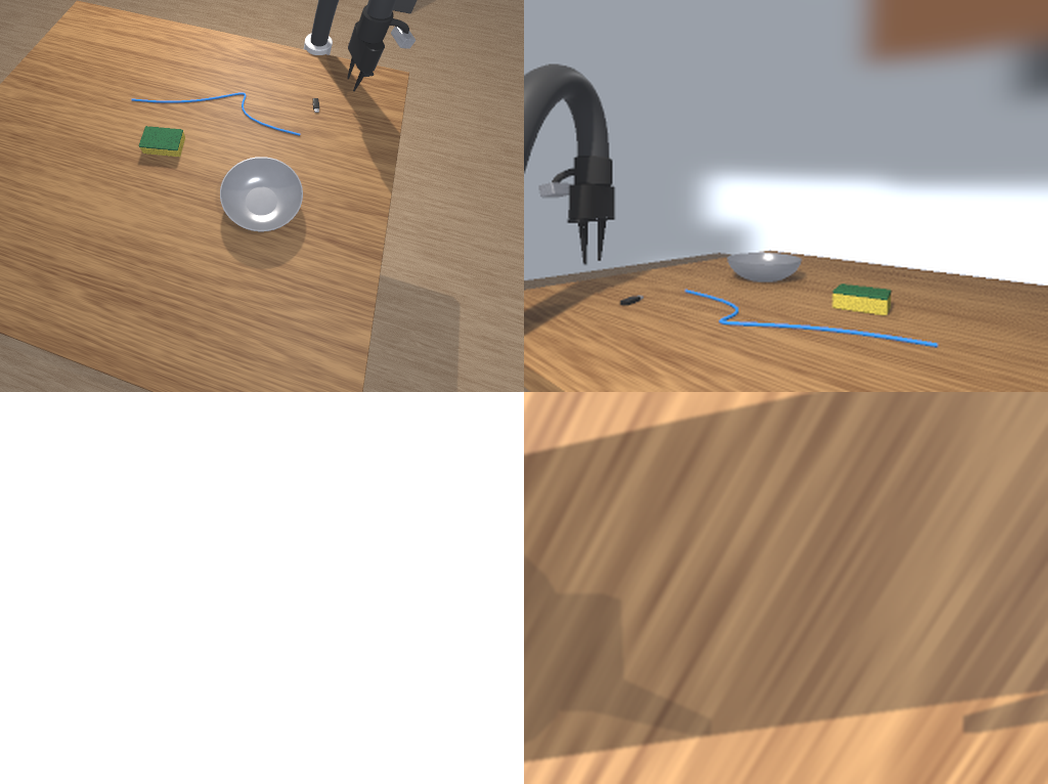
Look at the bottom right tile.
What distance separates point (609, 712) from the camera in meters?
0.211 meters
Guess how far point (831, 768) is from the lens. In meters, please.
0.211 meters
Point (1017, 771) is how far from the camera in meters?
0.209 meters
Give me the direct distance from point (831, 768) to point (801, 768). In meters, please.
0.007 meters
How far into the scene is point (928, 472), counting from the camera in meters?
0.196 meters
From the camera, how far is point (801, 768) in meters?
0.211 meters
Distance from point (1017, 771) to point (576, 397) in meters?
0.133 meters
